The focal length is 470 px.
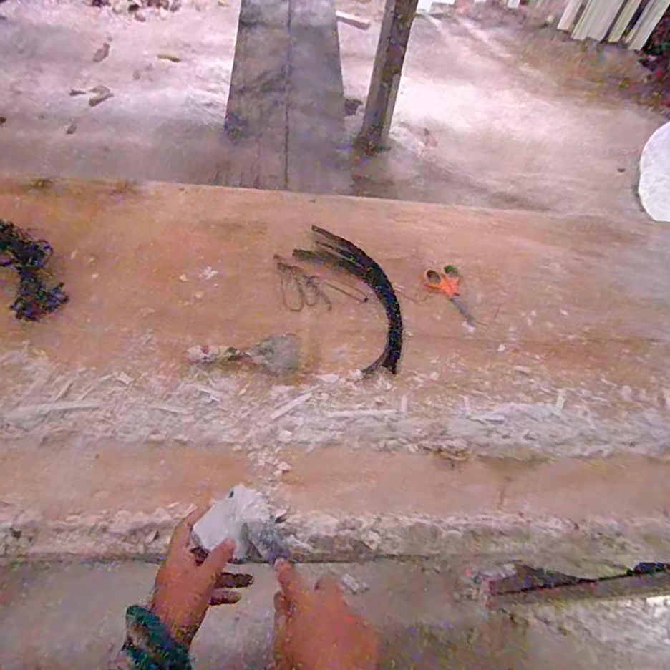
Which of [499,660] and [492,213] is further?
[499,660]

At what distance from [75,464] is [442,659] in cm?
102.8

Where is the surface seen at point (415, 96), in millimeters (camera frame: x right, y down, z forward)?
(391, -1158, 2292)

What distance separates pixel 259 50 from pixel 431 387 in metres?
1.459

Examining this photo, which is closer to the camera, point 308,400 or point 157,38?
point 308,400

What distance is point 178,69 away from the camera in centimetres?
221.7

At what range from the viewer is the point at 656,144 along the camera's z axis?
87.62 inches

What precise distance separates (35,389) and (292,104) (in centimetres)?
120.7

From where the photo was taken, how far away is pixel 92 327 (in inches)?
25.81

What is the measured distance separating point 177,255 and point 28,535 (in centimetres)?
42.6

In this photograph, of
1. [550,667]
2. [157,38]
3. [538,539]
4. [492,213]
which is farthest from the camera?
[157,38]

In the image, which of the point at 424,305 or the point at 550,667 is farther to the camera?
the point at 550,667

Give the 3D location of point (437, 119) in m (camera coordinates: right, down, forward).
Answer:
(0.497, -1.052, 2.303)

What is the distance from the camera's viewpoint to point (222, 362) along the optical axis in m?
0.637

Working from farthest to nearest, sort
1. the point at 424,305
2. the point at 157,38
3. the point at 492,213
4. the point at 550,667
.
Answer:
the point at 157,38
the point at 550,667
the point at 492,213
the point at 424,305

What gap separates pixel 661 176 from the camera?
7.163 ft

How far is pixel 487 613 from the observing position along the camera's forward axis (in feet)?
3.852

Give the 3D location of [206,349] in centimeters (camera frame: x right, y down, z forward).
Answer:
(-17.5, 2.0, 64.3)

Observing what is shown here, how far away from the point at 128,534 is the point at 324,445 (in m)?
0.241

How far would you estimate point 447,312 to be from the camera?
0.735 m

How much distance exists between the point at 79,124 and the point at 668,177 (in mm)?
2613

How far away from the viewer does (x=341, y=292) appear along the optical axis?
74.0 centimetres

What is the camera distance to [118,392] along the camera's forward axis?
0.607 metres
